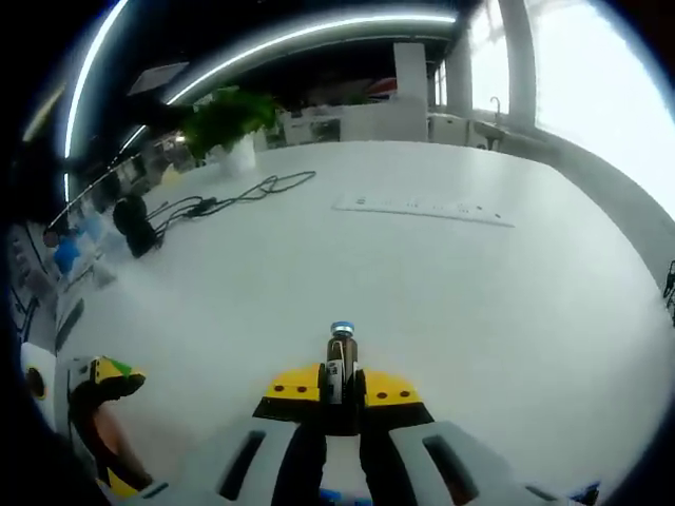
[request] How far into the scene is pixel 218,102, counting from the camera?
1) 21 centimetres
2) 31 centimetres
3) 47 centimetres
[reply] 3
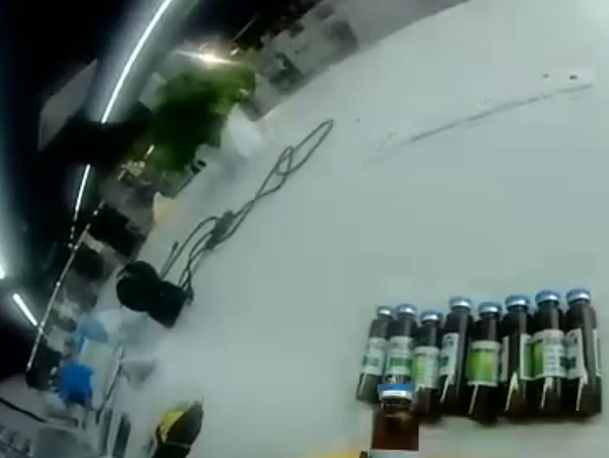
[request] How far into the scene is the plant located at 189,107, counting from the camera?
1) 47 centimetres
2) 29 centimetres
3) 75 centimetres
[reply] 3
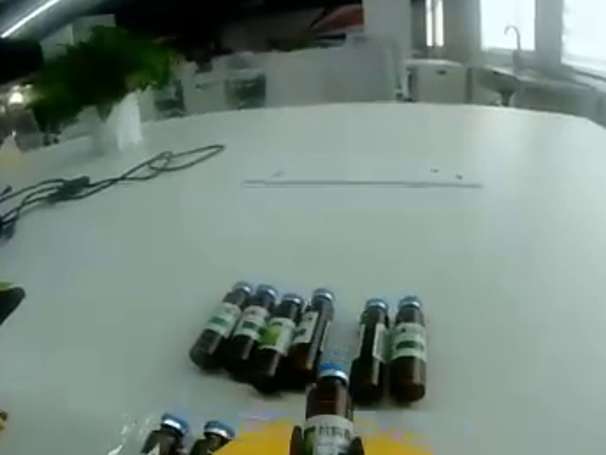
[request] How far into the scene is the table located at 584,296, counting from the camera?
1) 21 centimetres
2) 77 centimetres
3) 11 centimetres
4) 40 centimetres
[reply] 1
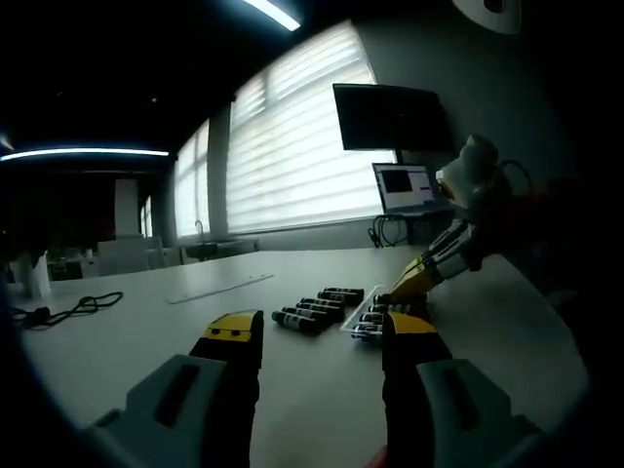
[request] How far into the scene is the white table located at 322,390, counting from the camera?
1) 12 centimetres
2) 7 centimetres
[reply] 1
